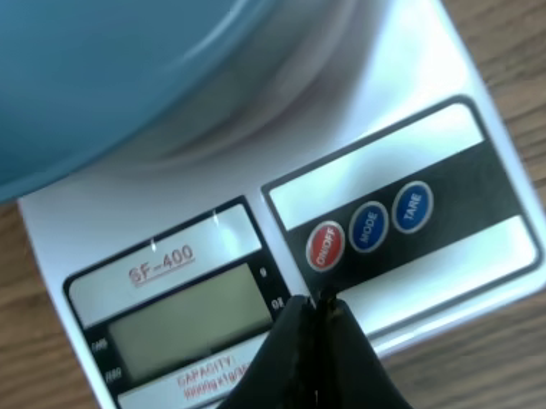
<question>Is the round blue TARE button at (413, 207) less than 1 in in width?</question>
<answer>yes</answer>
<question>hey, quick one: which side does the scale at (368, 204) need to scoot toward to be centred horizontally in the picture?</question>
<answer>left</answer>
<question>To place the round blue TARE button at (413, 207) at the horizontal centre of the image, should we move it left or right?</question>
<answer>left</answer>
